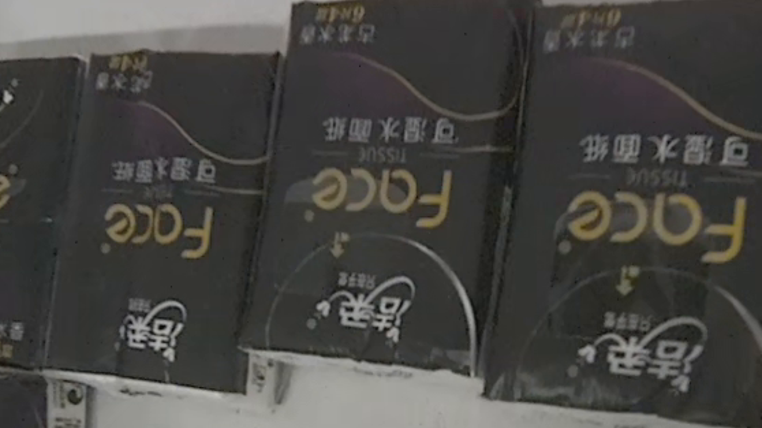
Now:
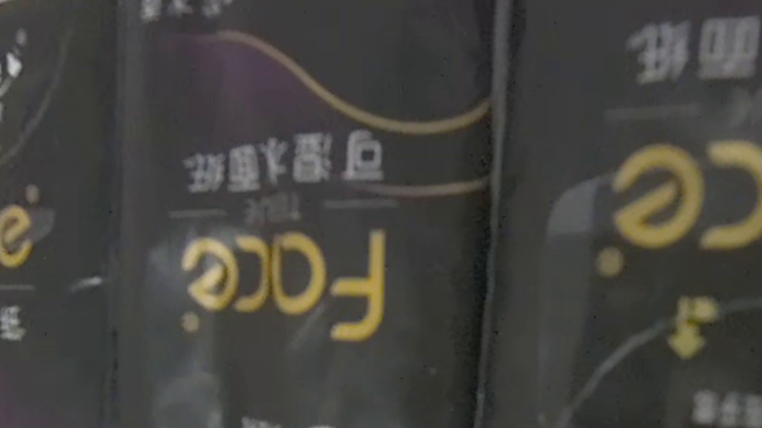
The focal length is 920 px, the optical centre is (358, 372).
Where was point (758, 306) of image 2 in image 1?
[365, 242]
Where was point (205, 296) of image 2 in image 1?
[115, 234]
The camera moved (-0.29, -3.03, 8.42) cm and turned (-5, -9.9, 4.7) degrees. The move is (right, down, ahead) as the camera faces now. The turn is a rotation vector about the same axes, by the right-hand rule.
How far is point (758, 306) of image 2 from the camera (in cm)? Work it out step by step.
In image 1: (365, 242)
Lens distortion: small, but non-square pixels can throw off triangulation
Depth by eye ≈ 6.4 cm
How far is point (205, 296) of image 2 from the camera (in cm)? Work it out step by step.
In image 1: (115, 234)
Lens distortion: small, but non-square pixels can throw off triangulation
Depth by eye ≈ 9.3 cm
